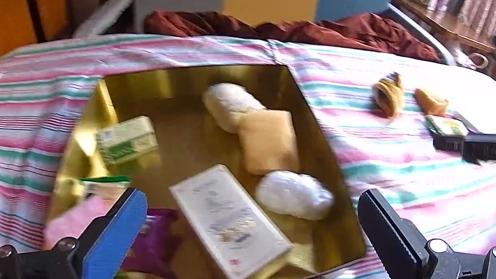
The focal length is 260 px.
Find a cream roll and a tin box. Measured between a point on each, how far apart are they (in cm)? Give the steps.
Cream roll: at (230, 100), depth ≈ 31.2 cm
Tin box: at (319, 140), depth ≈ 27.3 cm
Gap in the image plane ≈ 11.1 cm
Depth gap = 31.2 - 27.3 = 3.9 cm
Distance = √(gap in the image plane² + depth gap²) = √(11.1² + 3.9²) = 11.8 cm
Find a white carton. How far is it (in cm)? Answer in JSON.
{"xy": [228, 223], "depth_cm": 18.0}
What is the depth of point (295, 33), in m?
0.550
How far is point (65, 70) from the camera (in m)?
0.417
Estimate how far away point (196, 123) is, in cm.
33.7
